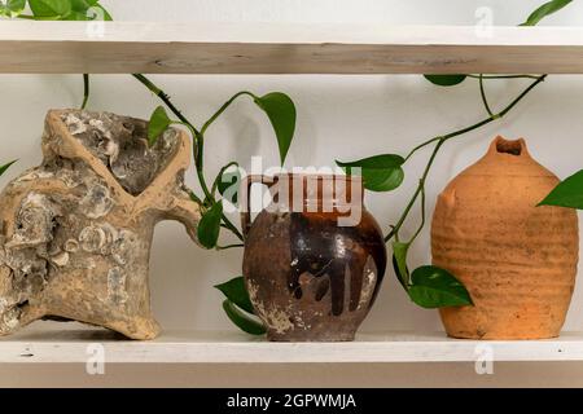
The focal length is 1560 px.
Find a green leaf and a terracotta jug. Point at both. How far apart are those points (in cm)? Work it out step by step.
Green leaf: pixel (280, 118), depth ≈ 201.1 cm
Terracotta jug: pixel (312, 258), depth ≈ 188.3 cm
Difference across the image ≈ 18.0 cm
Depth difference = 201.1 - 188.3 = 12.8 cm
Straight-line distance = sqrt(difference across the image^2 + depth difference^2) = sqrt(18.0^2 + 12.8^2) = 22.1 cm
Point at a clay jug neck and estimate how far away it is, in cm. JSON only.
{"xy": [508, 149], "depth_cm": 199.7}
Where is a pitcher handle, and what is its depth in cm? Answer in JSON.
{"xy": [248, 201], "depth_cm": 196.0}
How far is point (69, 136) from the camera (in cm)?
191.7
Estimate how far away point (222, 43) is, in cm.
188.5
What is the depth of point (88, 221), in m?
1.920
